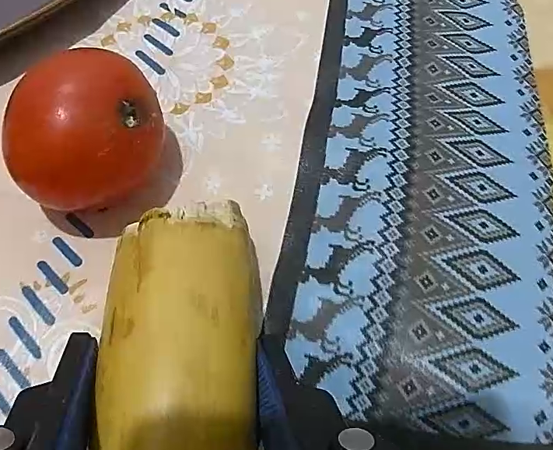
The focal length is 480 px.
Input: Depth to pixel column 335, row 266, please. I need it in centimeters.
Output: That's 13.0 centimeters.
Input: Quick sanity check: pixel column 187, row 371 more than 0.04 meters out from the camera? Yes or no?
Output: Yes
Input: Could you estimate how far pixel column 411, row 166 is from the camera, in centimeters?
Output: Close to 14.5 centimeters.
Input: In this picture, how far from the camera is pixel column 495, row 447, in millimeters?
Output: 106 millimeters, roughly.
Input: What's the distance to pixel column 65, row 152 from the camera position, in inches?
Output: It's about 4.4 inches away.
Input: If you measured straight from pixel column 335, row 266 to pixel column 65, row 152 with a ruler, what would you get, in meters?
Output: Roughly 0.077 meters.
